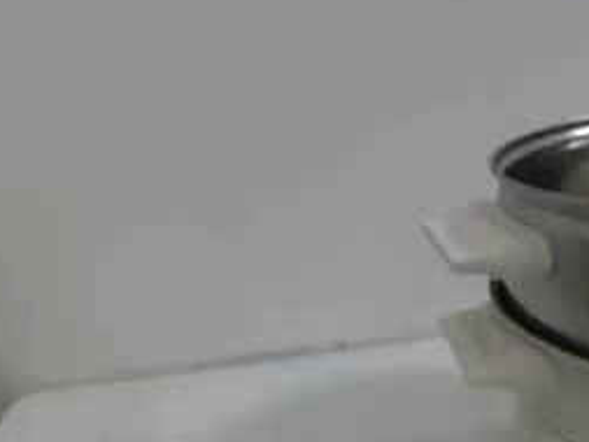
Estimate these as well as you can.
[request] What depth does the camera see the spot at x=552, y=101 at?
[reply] As far as I can tell, the spot at x=552, y=101 is 702 millimeters from the camera.
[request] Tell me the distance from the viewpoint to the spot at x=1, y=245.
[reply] The spot at x=1, y=245 lies at roughly 699 millimeters from the camera.
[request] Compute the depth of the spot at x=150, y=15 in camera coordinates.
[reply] The spot at x=150, y=15 sits 659 millimeters from the camera.
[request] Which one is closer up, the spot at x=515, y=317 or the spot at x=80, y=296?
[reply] Of the spot at x=515, y=317 and the spot at x=80, y=296, the lower depth value goes to the spot at x=515, y=317.
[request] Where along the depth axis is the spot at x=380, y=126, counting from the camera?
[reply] The depth at the spot at x=380, y=126 is 696 millimeters.
